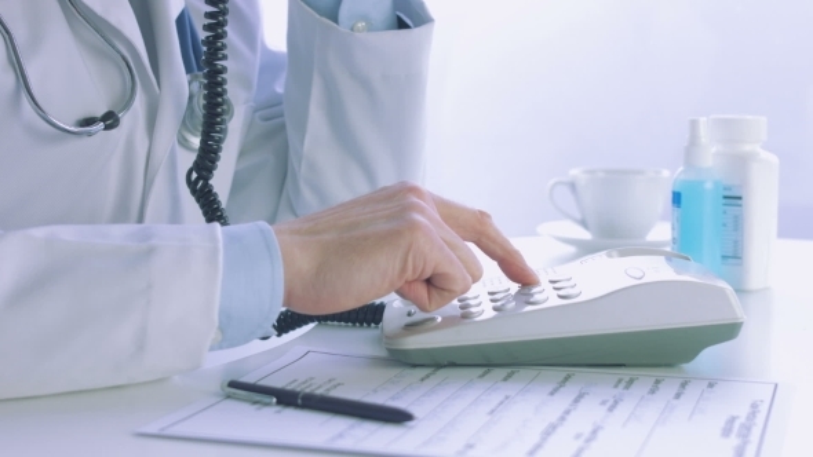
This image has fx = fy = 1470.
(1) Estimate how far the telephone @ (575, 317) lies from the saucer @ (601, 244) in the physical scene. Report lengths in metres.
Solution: 0.41m
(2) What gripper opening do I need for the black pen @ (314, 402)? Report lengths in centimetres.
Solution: 1cm
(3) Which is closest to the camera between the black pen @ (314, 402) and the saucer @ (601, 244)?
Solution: the black pen
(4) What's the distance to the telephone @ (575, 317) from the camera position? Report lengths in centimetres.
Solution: 94cm
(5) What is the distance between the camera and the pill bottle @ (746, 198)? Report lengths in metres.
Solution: 1.18m
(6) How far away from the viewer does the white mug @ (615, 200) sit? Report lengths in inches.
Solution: 53in
